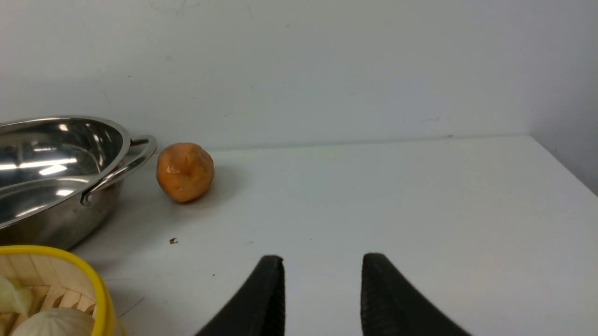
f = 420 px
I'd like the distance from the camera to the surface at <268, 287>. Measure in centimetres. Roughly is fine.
9 centimetres.
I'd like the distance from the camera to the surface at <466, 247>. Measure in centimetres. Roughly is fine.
39 centimetres.
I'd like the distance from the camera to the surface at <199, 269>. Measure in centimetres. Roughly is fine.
38 centimetres.
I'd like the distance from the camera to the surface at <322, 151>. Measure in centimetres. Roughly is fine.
58 centimetres.
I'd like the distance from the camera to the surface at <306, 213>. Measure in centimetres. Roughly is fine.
45 centimetres.
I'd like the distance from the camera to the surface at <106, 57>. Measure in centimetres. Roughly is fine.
54 centimetres.
